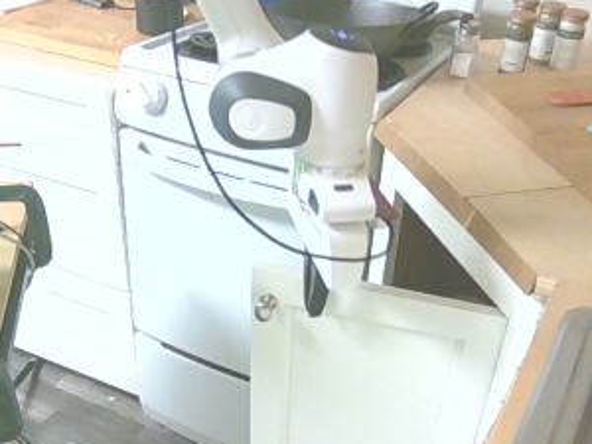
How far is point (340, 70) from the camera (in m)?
0.782
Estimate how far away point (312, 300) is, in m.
0.982
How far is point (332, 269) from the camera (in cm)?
85.1
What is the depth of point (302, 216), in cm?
94.9
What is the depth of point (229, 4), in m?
0.850
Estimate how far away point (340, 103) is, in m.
0.799
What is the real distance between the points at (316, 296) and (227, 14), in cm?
34.5
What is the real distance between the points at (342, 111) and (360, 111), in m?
0.020
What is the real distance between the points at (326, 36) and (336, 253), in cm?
22.2
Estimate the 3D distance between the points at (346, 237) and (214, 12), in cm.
28.9
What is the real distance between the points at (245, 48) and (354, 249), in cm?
24.8
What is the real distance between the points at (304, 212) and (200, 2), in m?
0.261
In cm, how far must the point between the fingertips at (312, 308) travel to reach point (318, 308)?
1.2
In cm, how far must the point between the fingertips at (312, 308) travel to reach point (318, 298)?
2.7
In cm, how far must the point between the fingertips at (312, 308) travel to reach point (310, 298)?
2.9
